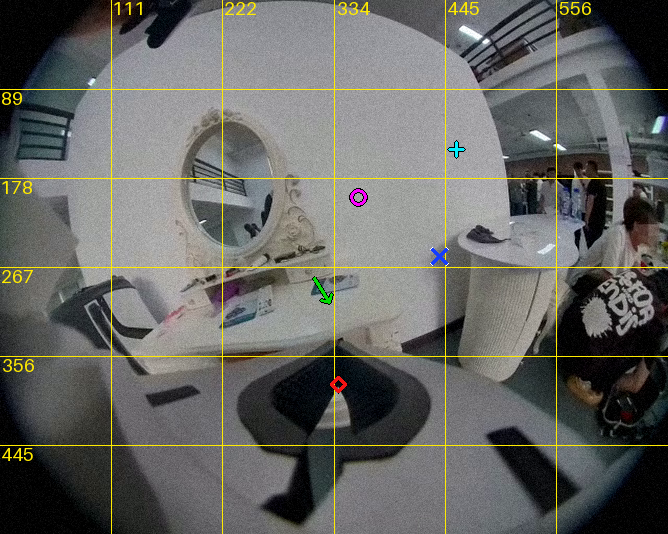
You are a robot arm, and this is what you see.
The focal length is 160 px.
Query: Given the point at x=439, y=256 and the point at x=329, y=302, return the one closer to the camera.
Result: the point at x=329, y=302
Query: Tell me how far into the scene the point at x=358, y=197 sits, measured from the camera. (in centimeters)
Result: ~64.7 centimetres
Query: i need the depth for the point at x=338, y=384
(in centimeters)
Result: ~9.7 centimetres
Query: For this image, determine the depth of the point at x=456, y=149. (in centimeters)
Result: ~63.8 centimetres
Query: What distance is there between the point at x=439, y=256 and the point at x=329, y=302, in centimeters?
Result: ~72.5 centimetres
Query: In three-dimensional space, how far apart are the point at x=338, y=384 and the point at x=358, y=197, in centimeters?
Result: ~67.4 centimetres
